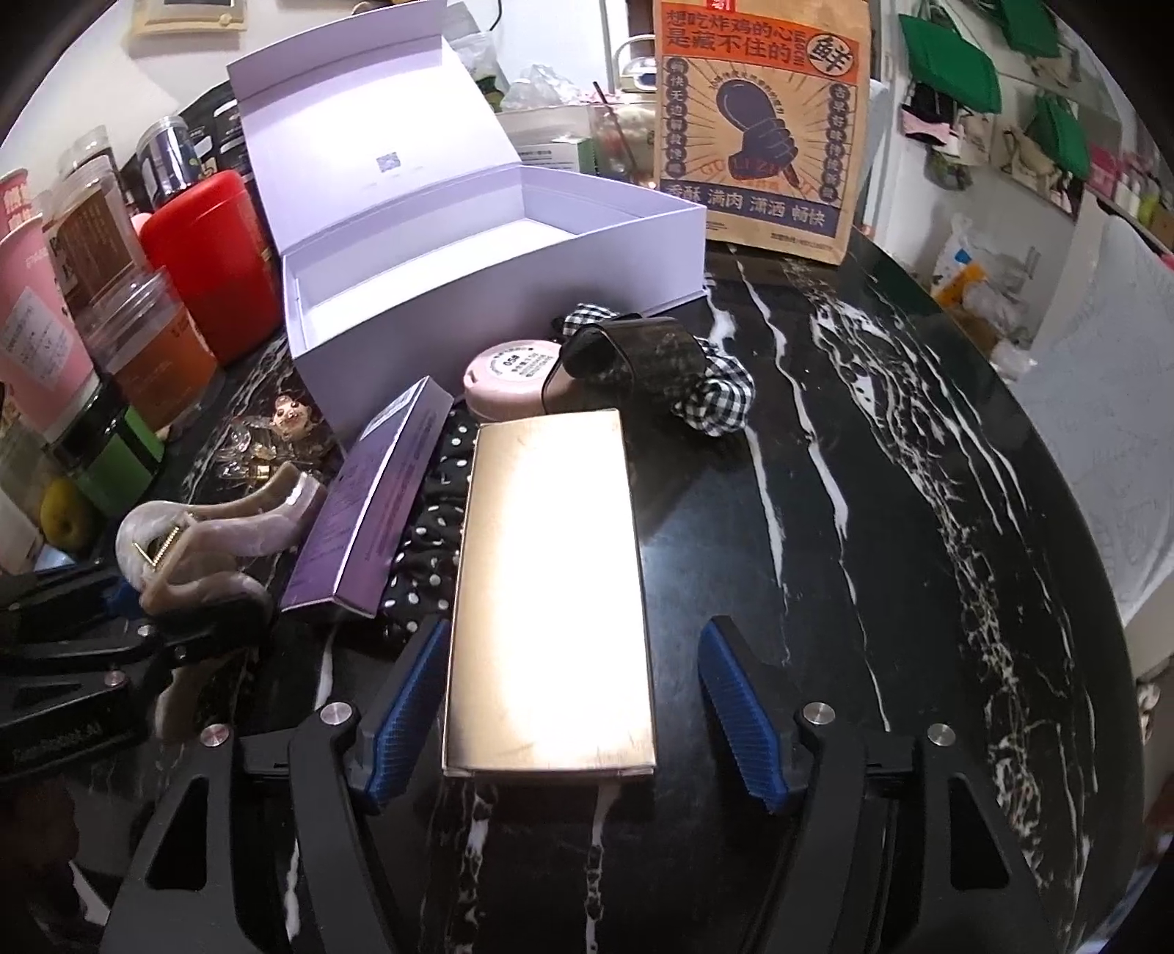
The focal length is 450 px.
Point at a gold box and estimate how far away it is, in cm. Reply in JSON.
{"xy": [548, 667], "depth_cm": 9.0}
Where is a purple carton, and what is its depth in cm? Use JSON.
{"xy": [344, 561], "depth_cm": 11.3}
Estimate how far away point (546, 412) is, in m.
0.17
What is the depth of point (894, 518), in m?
0.14
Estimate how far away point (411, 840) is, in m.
0.10
